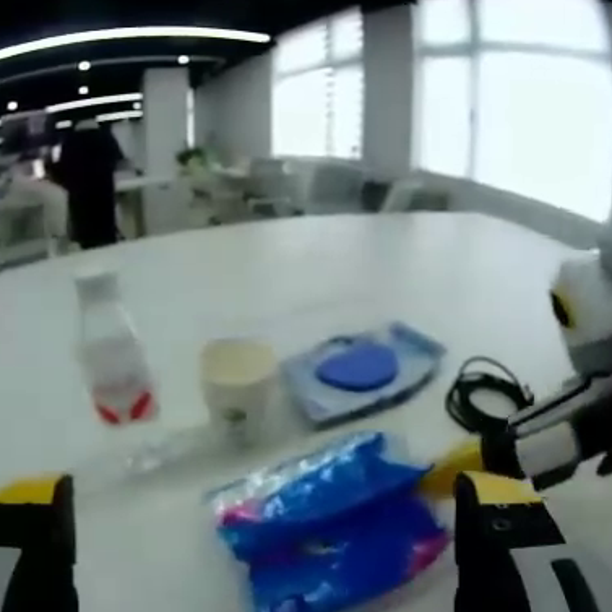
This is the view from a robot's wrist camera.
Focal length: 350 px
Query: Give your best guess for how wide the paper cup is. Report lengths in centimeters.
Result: ~5.6 cm.
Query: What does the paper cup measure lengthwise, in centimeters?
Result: ~8.8 cm.
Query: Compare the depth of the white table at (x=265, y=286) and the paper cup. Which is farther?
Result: The white table.
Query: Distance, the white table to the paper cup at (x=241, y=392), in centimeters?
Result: ~38.1 cm.
